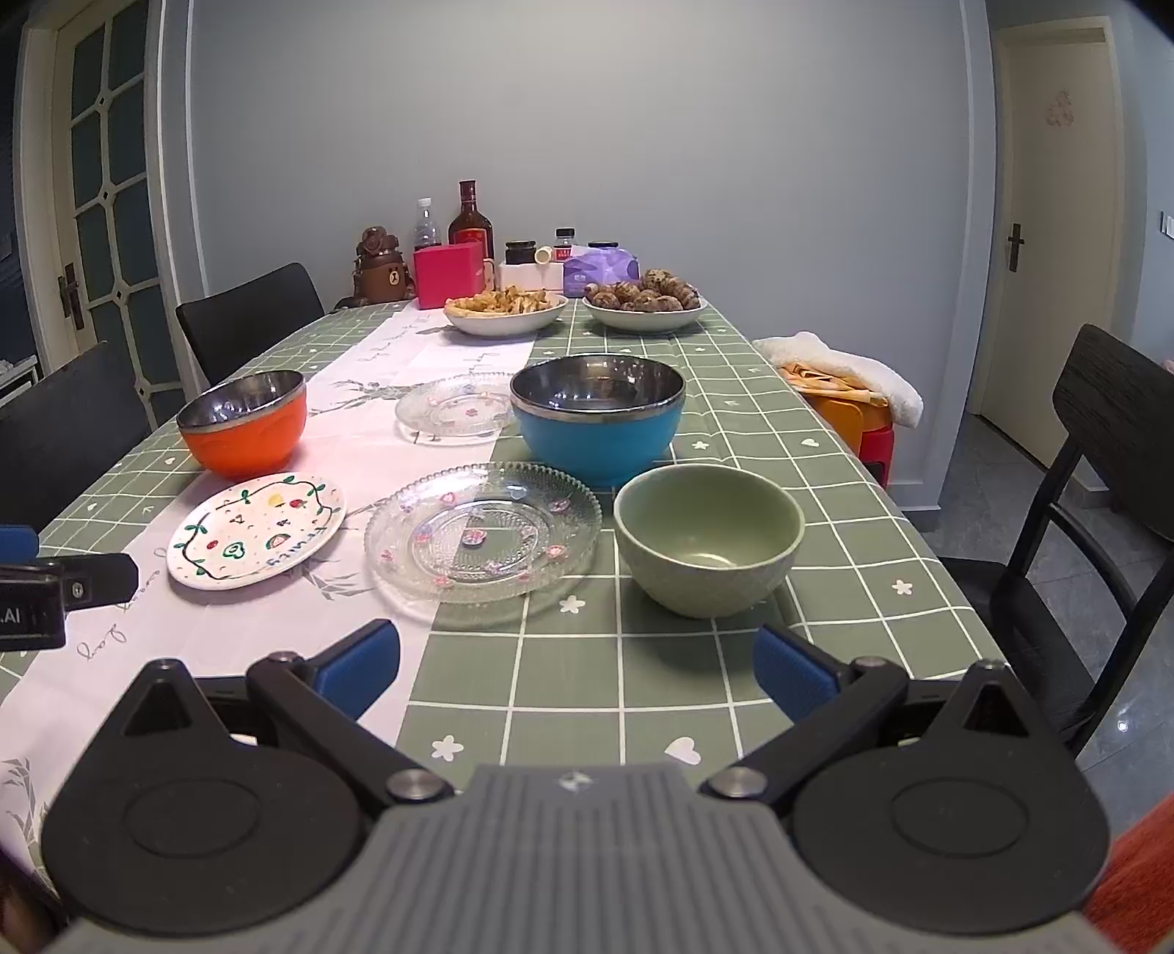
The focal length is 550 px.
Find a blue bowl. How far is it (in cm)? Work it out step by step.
Location: (596, 419)
Edge pixels: (518, 421), (678, 421)
Apparent size = 678 - 518 = 160 px
Physical size ~ 11.1 cm
Depth = focal length * physical size / apparent size = 550 * 11.1 / 160 = 38.2 cm
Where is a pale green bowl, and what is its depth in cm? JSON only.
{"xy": [706, 538], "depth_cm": 32.1}
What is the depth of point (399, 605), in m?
0.300
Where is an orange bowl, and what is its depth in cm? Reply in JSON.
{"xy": [242, 428], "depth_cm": 38.7}
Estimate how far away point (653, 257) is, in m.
1.195
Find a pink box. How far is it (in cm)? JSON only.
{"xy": [446, 273], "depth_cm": 97.7}
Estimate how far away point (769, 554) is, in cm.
29.2
